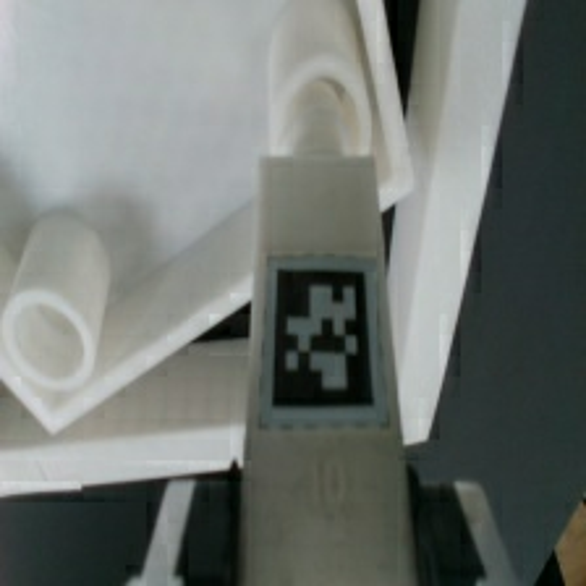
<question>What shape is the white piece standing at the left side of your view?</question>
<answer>A hollow cylinder.</answer>
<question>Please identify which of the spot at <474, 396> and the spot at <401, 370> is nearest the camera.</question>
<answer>the spot at <401, 370></answer>
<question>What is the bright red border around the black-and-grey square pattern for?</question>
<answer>The border is light grey, not red.</answer>
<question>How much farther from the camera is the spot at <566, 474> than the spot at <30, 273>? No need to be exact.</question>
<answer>15 cm</answer>
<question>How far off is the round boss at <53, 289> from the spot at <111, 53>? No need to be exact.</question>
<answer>5 cm</answer>
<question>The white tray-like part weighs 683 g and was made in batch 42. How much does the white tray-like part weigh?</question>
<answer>The white tray-like part weighs 683 g.</answer>
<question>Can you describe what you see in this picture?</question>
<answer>A pale bar with a black-and-grey square-patterned marker sits in front of a white tray-like part with hollow cylindrical posts, over a dark surface.</answer>
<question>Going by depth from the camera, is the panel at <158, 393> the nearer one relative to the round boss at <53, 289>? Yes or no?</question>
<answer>no</answer>
